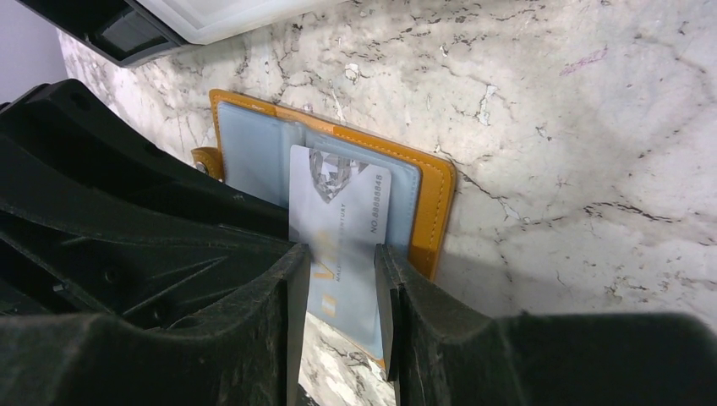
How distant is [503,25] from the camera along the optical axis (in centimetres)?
10.3

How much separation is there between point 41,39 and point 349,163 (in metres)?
0.623

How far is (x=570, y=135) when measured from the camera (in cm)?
9.8

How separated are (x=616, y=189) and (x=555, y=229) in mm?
20

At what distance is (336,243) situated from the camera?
16.5 cm

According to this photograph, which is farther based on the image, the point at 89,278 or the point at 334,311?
the point at 334,311

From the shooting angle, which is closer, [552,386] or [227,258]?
[552,386]

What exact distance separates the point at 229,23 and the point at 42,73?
584mm

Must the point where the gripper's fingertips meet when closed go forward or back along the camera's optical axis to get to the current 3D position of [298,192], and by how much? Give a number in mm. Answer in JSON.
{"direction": "forward", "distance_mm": 22}

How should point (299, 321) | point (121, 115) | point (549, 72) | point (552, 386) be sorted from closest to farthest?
point (552, 386) < point (549, 72) < point (299, 321) < point (121, 115)

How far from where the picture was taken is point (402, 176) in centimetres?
13.7

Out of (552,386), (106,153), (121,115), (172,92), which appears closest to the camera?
(552,386)

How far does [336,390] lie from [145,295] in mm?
126

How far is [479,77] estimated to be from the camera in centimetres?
11.1

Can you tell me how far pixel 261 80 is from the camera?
0.192 m

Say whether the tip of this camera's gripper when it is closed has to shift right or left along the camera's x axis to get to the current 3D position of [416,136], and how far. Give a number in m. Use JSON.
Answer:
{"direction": "right", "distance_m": 0.027}

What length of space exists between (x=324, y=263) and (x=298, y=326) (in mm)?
57

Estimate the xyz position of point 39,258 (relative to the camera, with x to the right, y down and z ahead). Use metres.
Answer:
(-0.113, 0.019, 0.127)

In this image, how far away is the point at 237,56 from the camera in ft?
0.661

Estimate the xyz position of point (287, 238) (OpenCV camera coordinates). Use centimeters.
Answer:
(-3.7, 1.6, 18.3)

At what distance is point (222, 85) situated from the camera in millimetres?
221

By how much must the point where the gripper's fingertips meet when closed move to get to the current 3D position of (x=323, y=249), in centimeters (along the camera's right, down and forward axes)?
(-1.1, 0.2, 2.3)

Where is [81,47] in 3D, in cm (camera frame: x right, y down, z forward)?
(-33.5, -18.9, 43.4)

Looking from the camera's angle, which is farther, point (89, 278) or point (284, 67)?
point (284, 67)

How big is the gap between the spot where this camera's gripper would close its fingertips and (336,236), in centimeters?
1.7

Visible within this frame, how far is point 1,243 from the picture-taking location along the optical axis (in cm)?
12.7

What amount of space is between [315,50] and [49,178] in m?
0.110
